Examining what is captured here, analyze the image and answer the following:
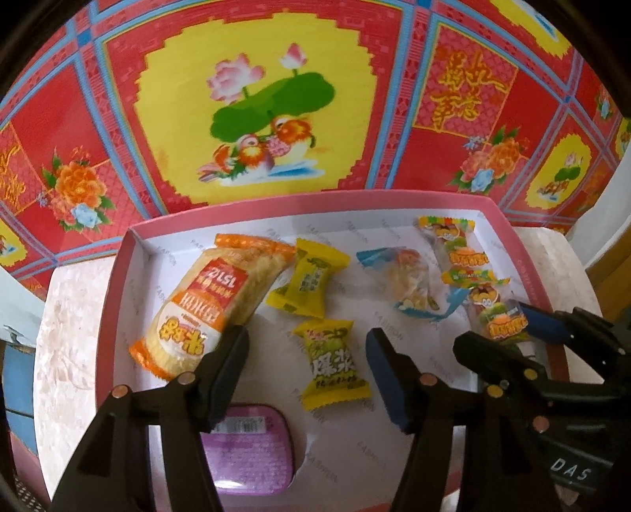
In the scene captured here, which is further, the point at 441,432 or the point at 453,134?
the point at 453,134

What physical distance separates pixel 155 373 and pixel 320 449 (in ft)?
0.299

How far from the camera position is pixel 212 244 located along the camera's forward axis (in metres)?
0.154

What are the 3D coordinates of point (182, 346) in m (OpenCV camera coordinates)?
(-0.058, 0.037, 0.099)

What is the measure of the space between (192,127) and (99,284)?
0.466ft

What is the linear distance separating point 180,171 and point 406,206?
14.8 cm

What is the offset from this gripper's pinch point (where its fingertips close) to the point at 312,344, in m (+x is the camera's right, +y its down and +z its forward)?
(0.003, 0.000, -0.022)

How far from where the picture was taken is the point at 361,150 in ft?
0.394

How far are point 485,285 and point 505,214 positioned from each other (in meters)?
0.128

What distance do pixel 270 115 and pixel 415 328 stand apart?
14.0 cm

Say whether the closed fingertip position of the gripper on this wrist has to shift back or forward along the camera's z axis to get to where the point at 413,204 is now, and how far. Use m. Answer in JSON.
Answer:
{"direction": "forward", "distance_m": 0.027}

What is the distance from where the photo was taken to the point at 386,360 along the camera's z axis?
0.083m

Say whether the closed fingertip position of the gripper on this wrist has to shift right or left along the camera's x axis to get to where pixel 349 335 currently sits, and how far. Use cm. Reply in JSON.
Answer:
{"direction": "right", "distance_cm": 2.4}

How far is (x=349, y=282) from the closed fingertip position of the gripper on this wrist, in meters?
0.040

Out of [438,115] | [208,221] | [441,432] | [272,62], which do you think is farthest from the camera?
[208,221]

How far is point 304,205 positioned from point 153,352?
0.394ft

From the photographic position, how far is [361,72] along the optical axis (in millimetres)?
80

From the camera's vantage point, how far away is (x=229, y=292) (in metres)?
0.115

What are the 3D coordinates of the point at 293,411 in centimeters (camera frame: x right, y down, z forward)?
(-0.6, 7.2, 10.6)

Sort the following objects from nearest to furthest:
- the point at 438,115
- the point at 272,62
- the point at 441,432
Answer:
the point at 441,432
the point at 272,62
the point at 438,115

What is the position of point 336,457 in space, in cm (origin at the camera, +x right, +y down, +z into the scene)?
(1.6, 9.5, 9.3)

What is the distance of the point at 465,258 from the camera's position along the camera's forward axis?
132 mm

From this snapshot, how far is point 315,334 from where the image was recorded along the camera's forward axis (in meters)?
0.111

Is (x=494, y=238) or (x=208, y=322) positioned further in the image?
(x=494, y=238)

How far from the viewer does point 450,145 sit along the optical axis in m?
0.118

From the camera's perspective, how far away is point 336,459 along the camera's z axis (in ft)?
0.304

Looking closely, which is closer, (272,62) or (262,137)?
(272,62)
